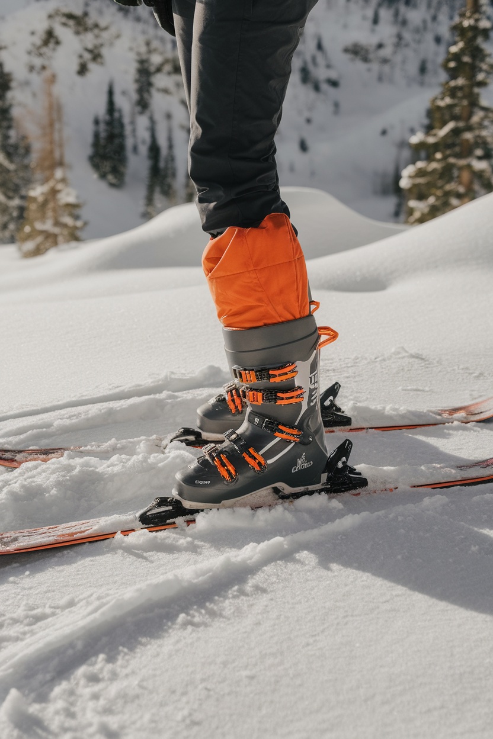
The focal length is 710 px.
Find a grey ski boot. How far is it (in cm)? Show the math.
Location: (268, 426)
Endpoints: (244, 504), (301, 318)
Size in the image = √((301 - 244)² + (504 - 318)²) = 195 px
Real size ≈ 38.4 cm
Depth = focal length × real size / size in the image = 710 × 38.4 / 195 = 139.8 cm
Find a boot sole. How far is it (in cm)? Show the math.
Location: (253, 497)
Endpoints: (182, 505), (322, 488)
Size in the image = √((322 - 182)² + (505 - 488)²) = 141 px
Real size ≈ 27.8 cm
Depth = focal length × real size / size in the image = 710 × 27.8 / 141 = 140.0 cm
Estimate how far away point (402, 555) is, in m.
1.200
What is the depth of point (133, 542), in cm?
126.7
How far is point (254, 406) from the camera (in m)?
1.420
